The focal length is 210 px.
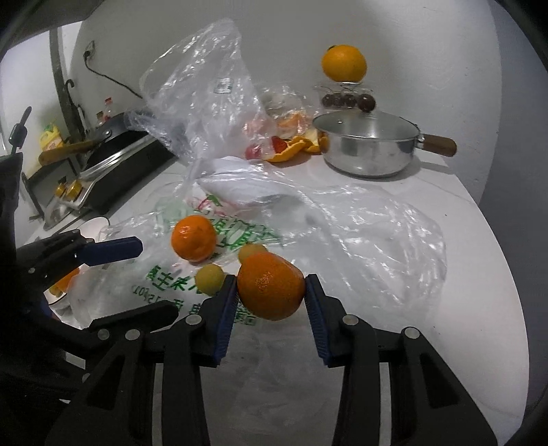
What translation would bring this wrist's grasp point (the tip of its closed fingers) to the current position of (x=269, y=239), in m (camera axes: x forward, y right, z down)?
(0.068, -0.003, -0.022)

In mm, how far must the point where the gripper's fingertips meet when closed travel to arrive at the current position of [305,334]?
46

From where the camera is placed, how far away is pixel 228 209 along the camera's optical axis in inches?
7.92

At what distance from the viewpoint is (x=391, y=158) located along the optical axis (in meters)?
0.232

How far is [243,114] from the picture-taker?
30.2 cm

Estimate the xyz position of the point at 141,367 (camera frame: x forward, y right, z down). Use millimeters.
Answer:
(51, -46, 51)

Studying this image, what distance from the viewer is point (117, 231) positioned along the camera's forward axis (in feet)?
0.669

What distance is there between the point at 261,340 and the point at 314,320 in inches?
2.48

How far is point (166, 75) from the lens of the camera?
0.820 feet

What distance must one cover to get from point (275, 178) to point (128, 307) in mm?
196

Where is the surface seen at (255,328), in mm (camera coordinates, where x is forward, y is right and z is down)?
(142, -11, 76)

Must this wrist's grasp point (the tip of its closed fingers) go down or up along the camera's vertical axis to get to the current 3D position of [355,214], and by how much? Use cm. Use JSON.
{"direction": "up", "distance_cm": 4.4}

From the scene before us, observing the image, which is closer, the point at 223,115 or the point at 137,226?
the point at 137,226

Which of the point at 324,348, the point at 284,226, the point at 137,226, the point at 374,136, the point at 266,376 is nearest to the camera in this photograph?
the point at 324,348

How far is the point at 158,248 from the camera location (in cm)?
22.6

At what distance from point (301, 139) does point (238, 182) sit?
0.192 metres

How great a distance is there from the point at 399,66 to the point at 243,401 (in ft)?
2.183

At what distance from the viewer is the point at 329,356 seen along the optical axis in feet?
0.207

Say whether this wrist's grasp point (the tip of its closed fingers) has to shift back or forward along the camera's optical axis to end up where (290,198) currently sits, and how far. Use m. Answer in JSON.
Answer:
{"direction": "forward", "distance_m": 0.046}

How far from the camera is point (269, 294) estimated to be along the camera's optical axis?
101 millimetres

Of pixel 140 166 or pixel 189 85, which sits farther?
pixel 140 166

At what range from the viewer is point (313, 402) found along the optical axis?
93 mm

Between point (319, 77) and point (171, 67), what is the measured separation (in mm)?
369

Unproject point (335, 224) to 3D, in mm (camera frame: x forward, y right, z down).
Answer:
(151, 48, 0)

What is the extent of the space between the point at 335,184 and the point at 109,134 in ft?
1.875

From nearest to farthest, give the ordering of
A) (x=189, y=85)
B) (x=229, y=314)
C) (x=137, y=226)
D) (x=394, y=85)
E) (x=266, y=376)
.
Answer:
(x=229, y=314) < (x=266, y=376) < (x=137, y=226) < (x=189, y=85) < (x=394, y=85)

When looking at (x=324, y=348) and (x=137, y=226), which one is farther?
(x=137, y=226)
